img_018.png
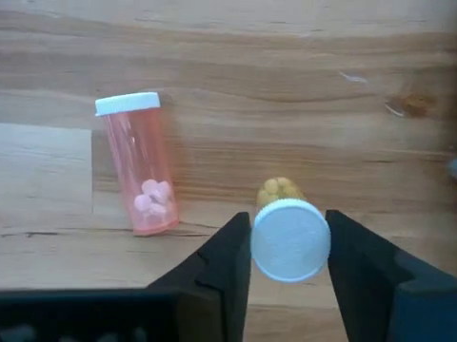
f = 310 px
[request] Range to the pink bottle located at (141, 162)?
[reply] around 16.6 cm
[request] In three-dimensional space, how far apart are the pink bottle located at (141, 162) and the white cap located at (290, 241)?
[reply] around 10.0 cm
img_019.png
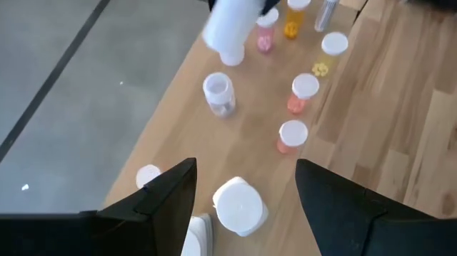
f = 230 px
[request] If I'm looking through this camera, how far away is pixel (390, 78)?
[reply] around 45.1 cm
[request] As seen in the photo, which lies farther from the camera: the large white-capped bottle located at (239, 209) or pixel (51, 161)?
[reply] pixel (51, 161)
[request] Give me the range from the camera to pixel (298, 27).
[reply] around 31.4 cm
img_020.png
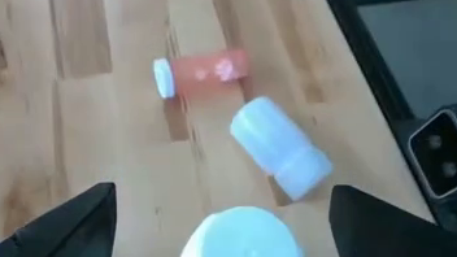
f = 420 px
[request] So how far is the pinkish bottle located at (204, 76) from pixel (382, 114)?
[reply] around 12.8 cm
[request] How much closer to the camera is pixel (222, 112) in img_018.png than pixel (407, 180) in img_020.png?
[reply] 12.2 cm
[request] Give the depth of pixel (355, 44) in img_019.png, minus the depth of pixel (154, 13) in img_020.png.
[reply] 14.4 cm
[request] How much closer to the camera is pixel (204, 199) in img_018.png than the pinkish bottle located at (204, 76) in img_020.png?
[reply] 13.3 cm
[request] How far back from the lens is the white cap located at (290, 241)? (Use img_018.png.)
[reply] around 9.3 cm
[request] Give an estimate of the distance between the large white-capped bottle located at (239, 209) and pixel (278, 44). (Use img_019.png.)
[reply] around 23.3 cm
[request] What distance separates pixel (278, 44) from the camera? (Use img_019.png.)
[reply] around 32.0 cm
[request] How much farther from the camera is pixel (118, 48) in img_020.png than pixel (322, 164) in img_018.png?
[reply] 15.7 cm
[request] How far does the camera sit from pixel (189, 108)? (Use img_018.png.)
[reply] around 15.8 cm
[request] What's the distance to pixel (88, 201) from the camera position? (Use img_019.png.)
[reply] around 127.7 cm
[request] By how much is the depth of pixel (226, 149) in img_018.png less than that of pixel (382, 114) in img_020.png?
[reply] 14.6 cm
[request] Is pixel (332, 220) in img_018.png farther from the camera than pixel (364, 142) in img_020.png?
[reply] no
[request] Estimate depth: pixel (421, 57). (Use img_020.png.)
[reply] around 152.5 cm
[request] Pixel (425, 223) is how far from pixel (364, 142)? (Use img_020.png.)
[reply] around 21.3 cm
